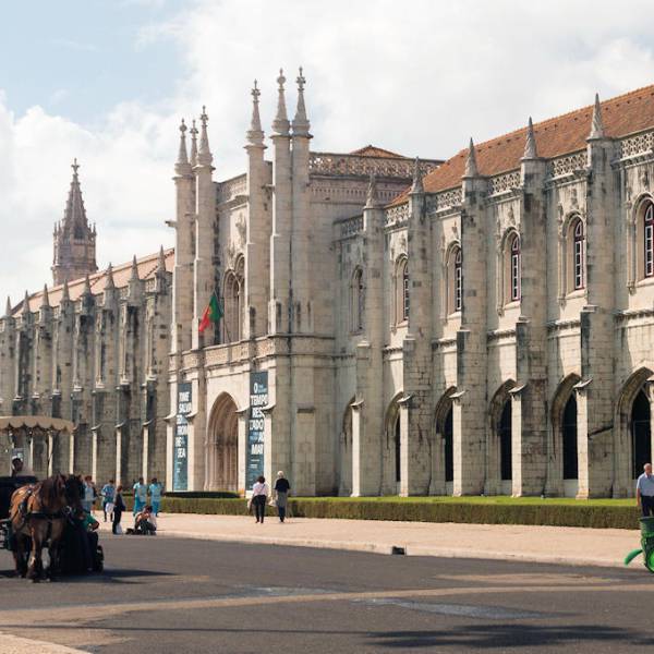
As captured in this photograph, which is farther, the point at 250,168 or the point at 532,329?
the point at 250,168

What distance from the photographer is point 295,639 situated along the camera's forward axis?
1736 cm

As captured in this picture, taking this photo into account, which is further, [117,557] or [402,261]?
[402,261]

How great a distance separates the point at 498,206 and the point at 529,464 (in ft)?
30.1

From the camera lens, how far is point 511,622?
18516mm

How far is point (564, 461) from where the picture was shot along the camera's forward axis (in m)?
54.3

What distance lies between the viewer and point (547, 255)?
54.8 m

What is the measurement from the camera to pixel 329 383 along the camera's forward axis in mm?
68625

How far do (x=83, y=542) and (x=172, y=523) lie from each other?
25586 millimetres

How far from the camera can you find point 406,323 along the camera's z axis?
64.0 meters

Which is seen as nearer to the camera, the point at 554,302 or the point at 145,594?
the point at 145,594

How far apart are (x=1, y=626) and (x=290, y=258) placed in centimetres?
4931

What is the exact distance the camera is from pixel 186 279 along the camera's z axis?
78.4 m

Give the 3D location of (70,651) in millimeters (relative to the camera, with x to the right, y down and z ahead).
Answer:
(-2385, 3013, 15930)

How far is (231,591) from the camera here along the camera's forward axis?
2338 centimetres

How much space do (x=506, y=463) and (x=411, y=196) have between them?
10.5 metres

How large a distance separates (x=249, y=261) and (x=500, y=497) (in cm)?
2083

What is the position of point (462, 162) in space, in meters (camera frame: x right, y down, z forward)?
(5.27, -6.37, 66.56)

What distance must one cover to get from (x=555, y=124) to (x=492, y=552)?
31321 mm

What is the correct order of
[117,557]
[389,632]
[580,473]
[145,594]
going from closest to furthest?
[389,632] → [145,594] → [117,557] → [580,473]

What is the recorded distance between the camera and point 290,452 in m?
67.6

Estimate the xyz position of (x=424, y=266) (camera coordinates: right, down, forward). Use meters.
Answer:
(3.51, -2.18, 61.69)

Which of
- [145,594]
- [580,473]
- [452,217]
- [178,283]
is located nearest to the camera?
[145,594]
